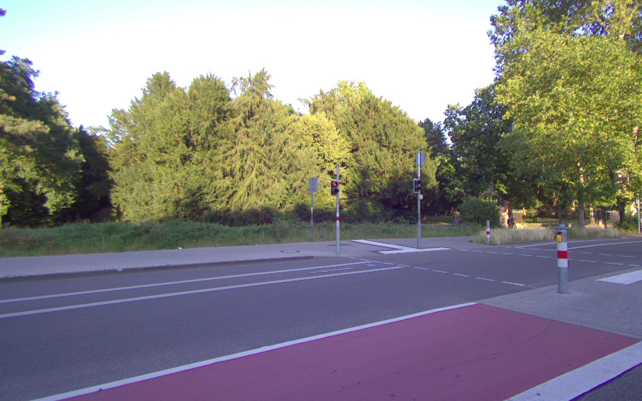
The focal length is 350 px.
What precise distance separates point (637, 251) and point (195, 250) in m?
16.9

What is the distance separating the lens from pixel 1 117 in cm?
2608

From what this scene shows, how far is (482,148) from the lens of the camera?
47.5 meters

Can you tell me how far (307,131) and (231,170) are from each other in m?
9.52

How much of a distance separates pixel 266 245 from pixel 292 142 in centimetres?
2325

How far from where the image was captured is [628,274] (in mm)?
8161

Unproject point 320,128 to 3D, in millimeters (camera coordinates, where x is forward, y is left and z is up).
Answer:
(39522, 82, 7829)

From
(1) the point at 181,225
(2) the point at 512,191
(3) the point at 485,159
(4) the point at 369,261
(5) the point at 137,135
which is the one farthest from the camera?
(2) the point at 512,191

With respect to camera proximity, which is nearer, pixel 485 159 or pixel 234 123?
pixel 234 123

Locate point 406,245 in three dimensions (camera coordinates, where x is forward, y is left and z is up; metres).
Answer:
(16.32, -3.99, -2.02)

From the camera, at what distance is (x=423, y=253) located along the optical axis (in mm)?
13265

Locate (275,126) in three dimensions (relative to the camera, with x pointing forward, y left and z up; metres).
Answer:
(35.42, 4.63, 7.27)

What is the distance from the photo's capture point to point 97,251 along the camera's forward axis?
42.5ft

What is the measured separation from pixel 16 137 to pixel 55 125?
21.1ft

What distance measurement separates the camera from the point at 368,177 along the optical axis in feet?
131

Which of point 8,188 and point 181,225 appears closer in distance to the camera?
point 181,225

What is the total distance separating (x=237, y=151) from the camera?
112ft

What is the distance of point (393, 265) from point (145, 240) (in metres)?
10.5

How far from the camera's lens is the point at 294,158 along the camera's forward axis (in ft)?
116

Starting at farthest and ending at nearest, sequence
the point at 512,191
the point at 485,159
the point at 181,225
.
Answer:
1. the point at 512,191
2. the point at 485,159
3. the point at 181,225

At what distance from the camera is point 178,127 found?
31672 millimetres

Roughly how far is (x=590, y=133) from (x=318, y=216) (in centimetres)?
2303

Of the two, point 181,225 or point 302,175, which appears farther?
point 302,175
